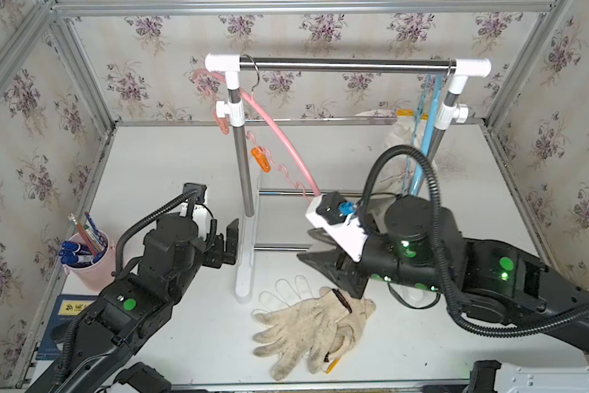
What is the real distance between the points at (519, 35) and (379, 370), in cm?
89.2
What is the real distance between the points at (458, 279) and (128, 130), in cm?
107.2
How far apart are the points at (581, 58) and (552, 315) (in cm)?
76.5
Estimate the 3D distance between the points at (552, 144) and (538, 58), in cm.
23.3
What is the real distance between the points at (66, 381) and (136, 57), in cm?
86.0
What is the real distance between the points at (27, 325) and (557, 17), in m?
1.422
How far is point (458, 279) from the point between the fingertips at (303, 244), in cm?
22.4
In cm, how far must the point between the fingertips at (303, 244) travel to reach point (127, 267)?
25.0
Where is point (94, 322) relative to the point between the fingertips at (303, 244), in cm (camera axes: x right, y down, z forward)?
-26.1, 7.5, -10.2
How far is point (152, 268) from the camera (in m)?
0.538
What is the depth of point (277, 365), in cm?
79.6
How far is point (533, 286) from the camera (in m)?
0.427
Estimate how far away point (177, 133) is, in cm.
125.8
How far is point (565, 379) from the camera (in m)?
0.554
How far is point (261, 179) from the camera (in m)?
1.073
